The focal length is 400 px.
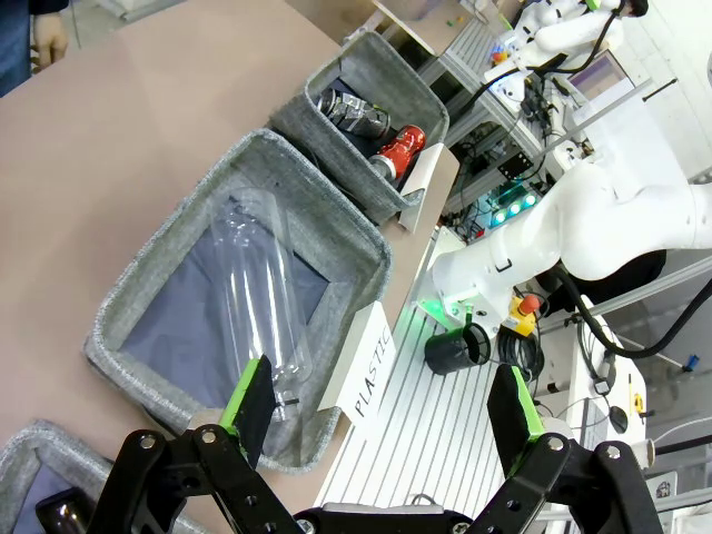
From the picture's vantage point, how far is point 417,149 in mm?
530

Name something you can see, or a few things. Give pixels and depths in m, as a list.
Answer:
- red can [401, 149]: 0.506 m
- dark can [350, 108]: 0.516 m

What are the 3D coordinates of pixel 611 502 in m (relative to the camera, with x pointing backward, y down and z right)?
(-0.075, 0.057, 0.067)

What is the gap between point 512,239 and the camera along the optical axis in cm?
59.1

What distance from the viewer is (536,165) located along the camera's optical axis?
101.7cm

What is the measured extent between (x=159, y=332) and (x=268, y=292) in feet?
0.40

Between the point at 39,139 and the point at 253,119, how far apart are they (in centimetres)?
28.4

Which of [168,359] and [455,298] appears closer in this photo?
[168,359]

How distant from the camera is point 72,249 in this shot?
339mm

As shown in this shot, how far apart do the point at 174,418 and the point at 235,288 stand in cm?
17.2

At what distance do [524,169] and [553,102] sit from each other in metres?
0.24

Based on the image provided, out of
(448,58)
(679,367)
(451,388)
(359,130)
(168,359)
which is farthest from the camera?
(679,367)

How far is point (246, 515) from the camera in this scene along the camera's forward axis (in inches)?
2.91

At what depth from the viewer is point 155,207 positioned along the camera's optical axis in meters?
0.40

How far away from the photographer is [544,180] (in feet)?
3.46

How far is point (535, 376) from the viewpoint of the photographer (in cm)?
79.0

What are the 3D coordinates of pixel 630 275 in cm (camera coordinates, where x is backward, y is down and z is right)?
(-143.3, -0.2, 121.0)

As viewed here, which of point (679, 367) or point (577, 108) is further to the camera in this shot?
point (679, 367)
